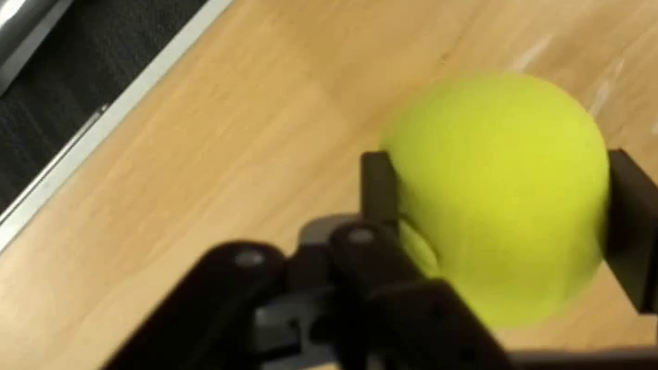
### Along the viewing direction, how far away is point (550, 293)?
6.0 inches

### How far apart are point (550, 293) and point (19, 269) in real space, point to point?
6.1 inches

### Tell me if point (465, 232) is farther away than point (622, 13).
no

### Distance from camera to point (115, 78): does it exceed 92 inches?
no

